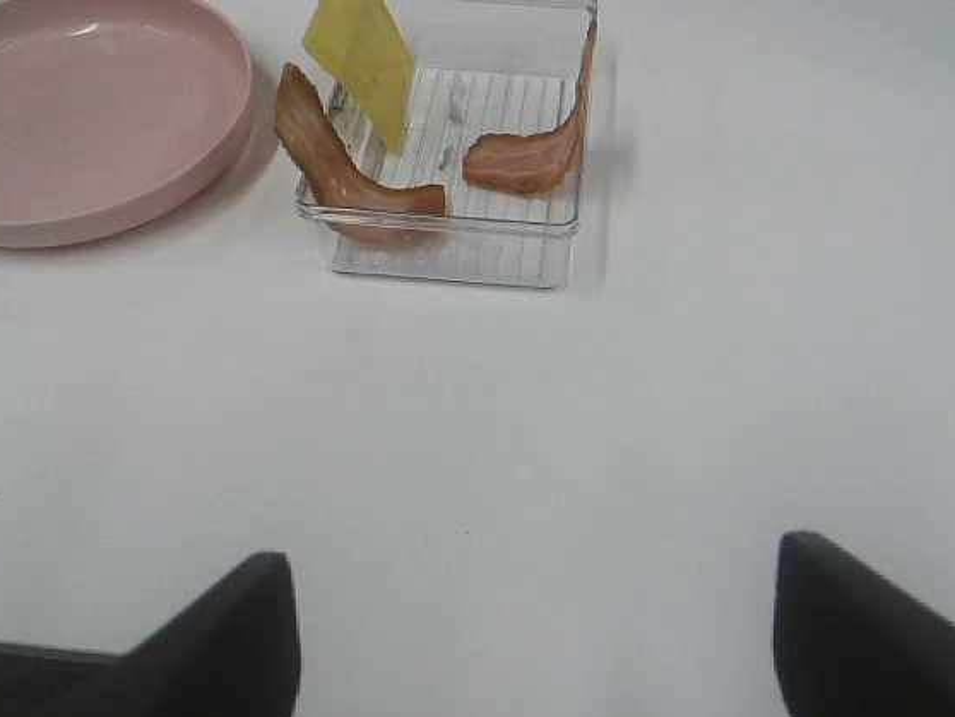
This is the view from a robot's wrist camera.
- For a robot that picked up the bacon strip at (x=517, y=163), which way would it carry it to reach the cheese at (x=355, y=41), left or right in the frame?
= left
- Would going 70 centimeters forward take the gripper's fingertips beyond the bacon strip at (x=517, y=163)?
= yes
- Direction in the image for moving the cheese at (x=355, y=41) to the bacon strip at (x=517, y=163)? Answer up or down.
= down
